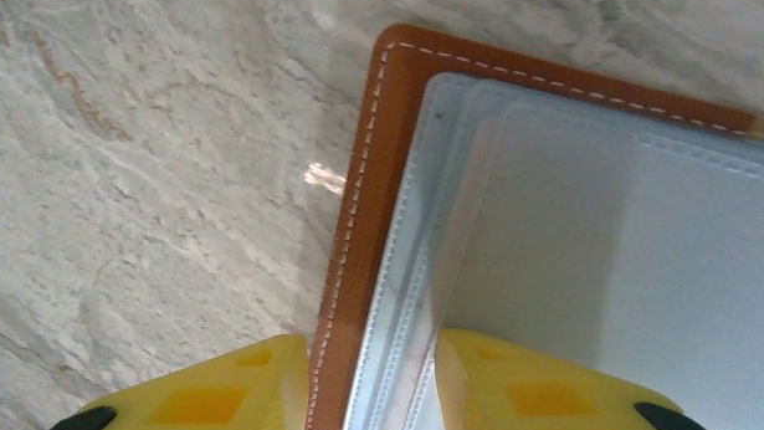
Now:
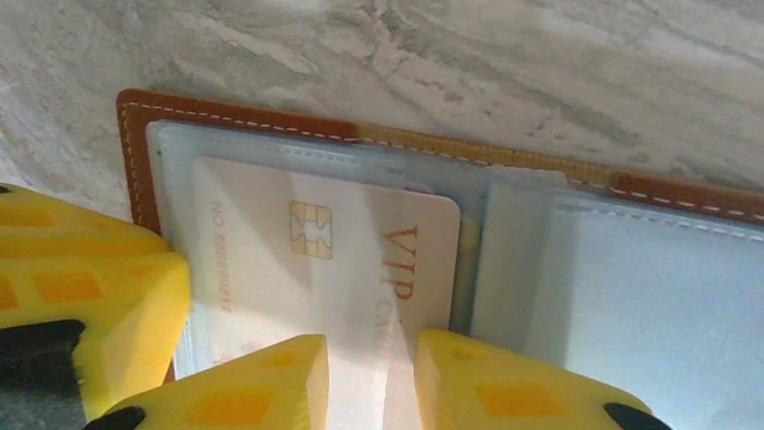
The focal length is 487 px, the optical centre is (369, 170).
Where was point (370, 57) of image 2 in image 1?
[570, 46]
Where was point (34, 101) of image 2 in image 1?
[98, 31]
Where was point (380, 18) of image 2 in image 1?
[596, 4]
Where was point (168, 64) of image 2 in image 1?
[302, 14]
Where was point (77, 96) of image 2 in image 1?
[163, 33]
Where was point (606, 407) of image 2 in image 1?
on the gripper
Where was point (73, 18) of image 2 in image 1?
out of view
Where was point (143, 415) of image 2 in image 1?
on the gripper
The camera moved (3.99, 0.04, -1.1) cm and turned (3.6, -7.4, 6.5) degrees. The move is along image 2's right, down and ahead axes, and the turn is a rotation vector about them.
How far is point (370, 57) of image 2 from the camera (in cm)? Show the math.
Match in image 1: (570, 46)
Lens distortion: small
With the camera's turn undone = (570, 46) rotated by (-3.6, 7.4, -6.5) degrees = (629, 45)
Disparity in x = 629 − 370 = 259 px
Pixels from centre = 629 − 369 = 260 px
Depth = (focal length × move right − pixels from centre × move ahead) ÷ disparity = (487 × 3.99 − 260 × (-1.1)) ÷ 259 = (1943.13 − (-286)) ÷ 259 = 2229.13 ÷ 259 = 8.6 cm
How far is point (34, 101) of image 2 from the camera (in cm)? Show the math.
Match in image 1: (98, 31)
Lens distortion: small
With the camera's turn undone = (98, 31) rotated by (-3.6, 7.4, -6.5) degrees = (167, 97)
Disparity in x = 167 − 34 = 133 px
Pixels from centre = 167 − 369 = -202 px
Depth = (focal length × move right − pixels from centre × move ahead) ÷ disparity = (487 × 3.99 − (-202) × (-1.1)) ÷ 133 = (1943.13 − 222.2) ÷ 133 = 1720.93 ÷ 133 = 12.9 cm
